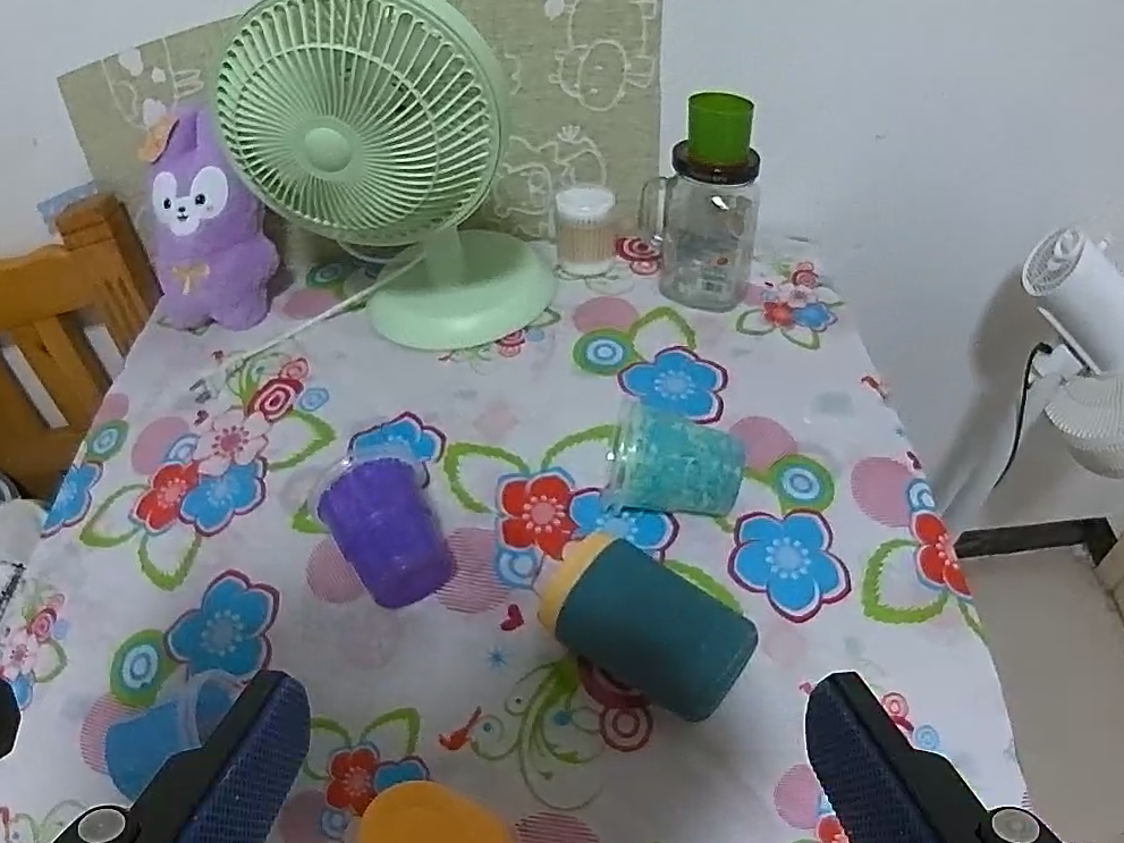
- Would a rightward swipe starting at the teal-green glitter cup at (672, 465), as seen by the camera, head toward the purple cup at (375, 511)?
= no
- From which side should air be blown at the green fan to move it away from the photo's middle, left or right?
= right
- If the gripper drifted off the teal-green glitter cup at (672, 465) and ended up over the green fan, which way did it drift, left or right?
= left
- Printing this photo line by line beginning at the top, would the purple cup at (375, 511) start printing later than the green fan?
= yes
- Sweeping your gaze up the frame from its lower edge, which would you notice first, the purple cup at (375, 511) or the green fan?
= the purple cup
